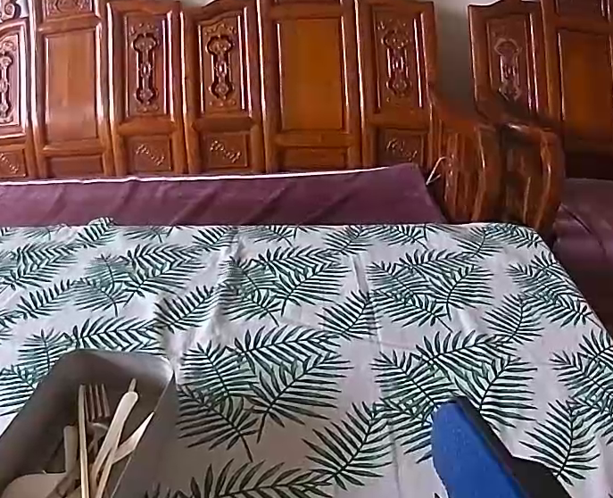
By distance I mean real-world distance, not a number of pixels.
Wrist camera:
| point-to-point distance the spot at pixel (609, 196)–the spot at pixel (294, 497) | 119.2 centimetres. |
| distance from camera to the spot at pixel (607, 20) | 132.0 centimetres. |
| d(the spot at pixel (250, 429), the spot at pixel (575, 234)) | 82.5 centimetres. |
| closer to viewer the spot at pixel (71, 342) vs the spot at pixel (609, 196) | The spot at pixel (71, 342). |
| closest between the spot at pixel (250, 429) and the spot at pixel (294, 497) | The spot at pixel (294, 497). |
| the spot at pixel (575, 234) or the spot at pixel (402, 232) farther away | The spot at pixel (575, 234). |
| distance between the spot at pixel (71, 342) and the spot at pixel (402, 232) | 51.3 centimetres. |
